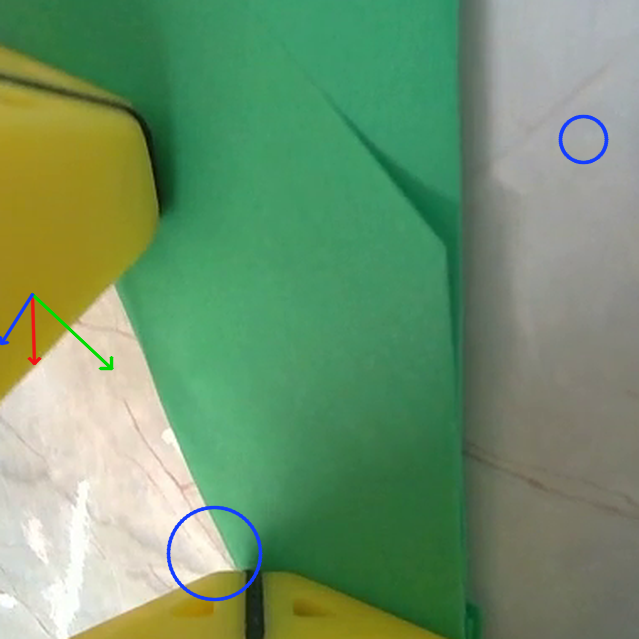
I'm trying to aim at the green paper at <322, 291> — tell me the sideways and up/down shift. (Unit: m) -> 0.007 m right and 0.048 m up.
